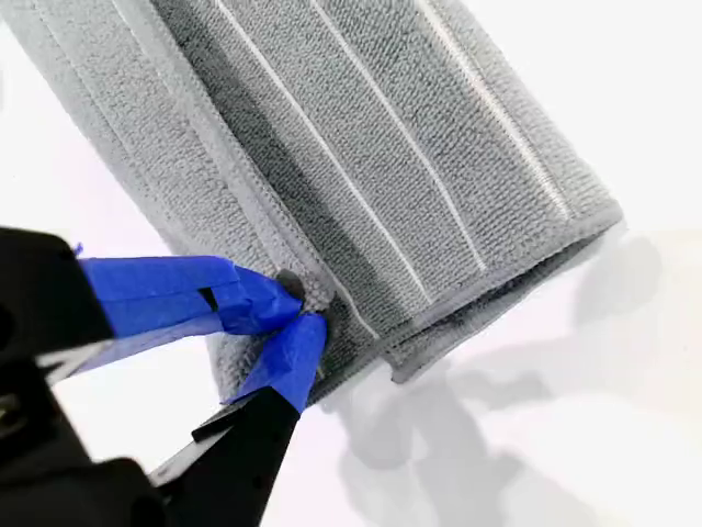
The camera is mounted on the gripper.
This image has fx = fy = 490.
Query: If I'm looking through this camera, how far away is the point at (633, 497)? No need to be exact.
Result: Approx. 0.13 m.
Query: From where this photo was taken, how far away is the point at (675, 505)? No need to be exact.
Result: Approx. 0.13 m.
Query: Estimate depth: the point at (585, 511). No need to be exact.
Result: Approx. 0.14 m.
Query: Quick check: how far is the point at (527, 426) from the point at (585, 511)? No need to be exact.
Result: Approx. 0.03 m.
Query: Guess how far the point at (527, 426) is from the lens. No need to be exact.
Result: Approx. 0.14 m.
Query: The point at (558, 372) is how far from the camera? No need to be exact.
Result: Approx. 0.14 m.
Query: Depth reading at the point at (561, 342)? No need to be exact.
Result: Approx. 0.13 m.
